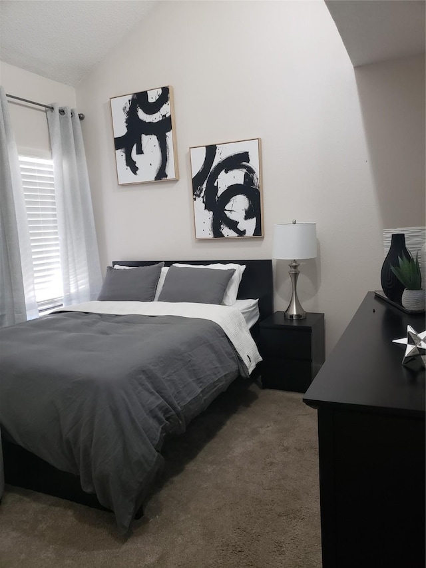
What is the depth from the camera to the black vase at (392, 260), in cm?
231.6
